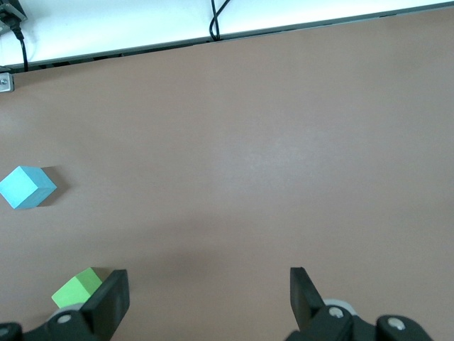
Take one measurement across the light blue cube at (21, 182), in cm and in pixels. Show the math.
True size: about 8.2 cm
Opposite edges: (12, 171), (39, 202)
Apparent size = sqrt((39 - 12)^2 + (202 - 171)^2) = 41 px
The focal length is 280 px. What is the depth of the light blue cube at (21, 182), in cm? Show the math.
Depth = focal length * true size / apparent size = 280 * 8.2 / 41 = 56.0 cm
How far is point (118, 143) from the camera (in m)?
0.592
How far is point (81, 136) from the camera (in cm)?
59.5
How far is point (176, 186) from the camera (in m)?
0.584
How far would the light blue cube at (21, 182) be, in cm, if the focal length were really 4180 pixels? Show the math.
Depth = focal length * true size / apparent size = 4180 * 8.2 / 41 = 836.0 cm
